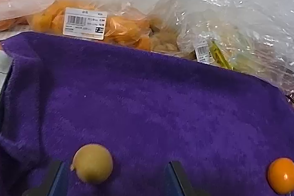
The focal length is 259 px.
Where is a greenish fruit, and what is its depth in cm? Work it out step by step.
Position in the image: (92, 163)
Opposite edges: (82, 147), (104, 180)
Span in the image = sqrt((104 - 82)**2 + (180 - 147)**2) = 40 px
Actual span ~ 2.6 cm
Depth = focal length * actual span / span in the image = 259 * 2.6 / 40 = 16.8 cm
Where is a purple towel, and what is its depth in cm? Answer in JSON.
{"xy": [163, 104], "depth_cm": 26.8}
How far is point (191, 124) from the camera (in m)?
0.255
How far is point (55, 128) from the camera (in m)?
0.205
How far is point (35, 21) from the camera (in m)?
0.320
